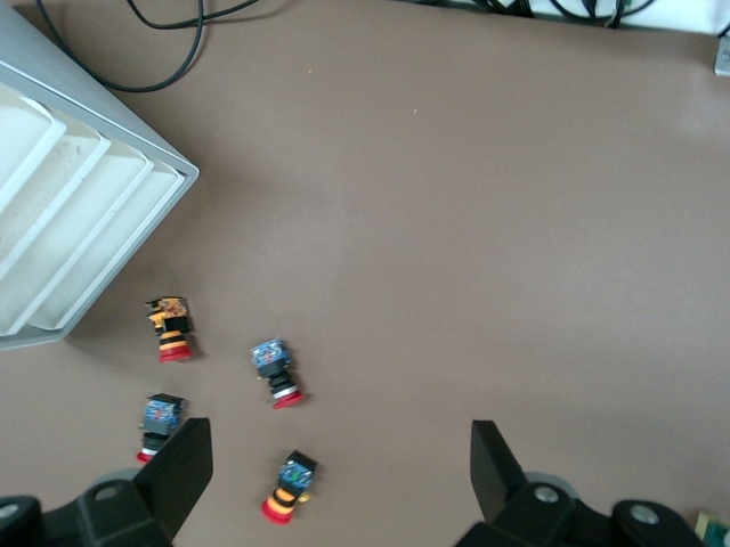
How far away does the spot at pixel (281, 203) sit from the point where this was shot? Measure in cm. roughly 54.0 cm
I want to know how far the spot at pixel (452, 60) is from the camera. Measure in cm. roughly 52.3 cm
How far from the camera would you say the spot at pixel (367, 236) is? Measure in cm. roughly 53.0 cm
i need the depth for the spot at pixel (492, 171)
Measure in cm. roughly 51.7 cm
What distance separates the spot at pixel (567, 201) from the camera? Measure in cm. roughly 50.9 cm
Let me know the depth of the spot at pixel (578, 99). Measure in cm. roughly 50.9 cm
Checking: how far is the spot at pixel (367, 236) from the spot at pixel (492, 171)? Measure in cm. roughly 16.4 cm
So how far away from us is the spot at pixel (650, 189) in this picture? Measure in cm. roughly 50.1 cm
